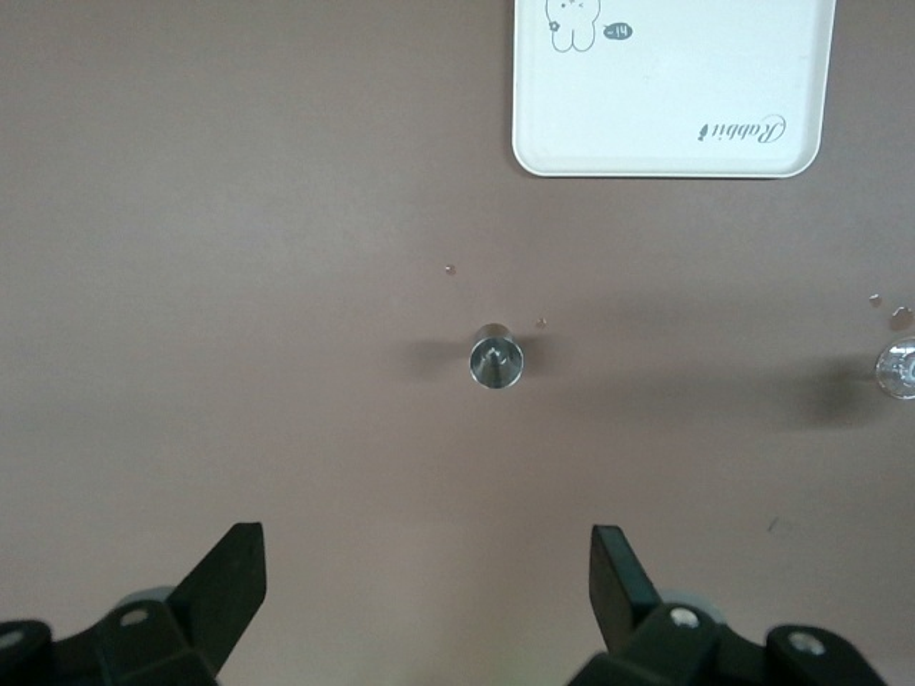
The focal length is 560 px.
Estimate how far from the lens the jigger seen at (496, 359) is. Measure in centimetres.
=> 50.2 cm.
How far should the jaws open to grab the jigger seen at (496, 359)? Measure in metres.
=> 0.051 m.
